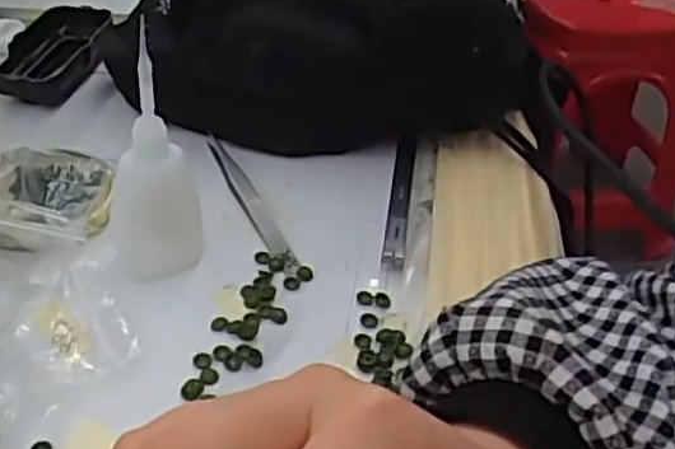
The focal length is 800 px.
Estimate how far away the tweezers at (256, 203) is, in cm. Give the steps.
Edges: (209, 134), (289, 266)
Real size parallel to the image plane ≈ 8.5 cm
Size in pixels = √((289 - 209)² + (266 - 134)²) = 154 px
Distance from the camera = focal length · real size / size in pixels = 800 · 8.5 / 154 = 44.2 cm
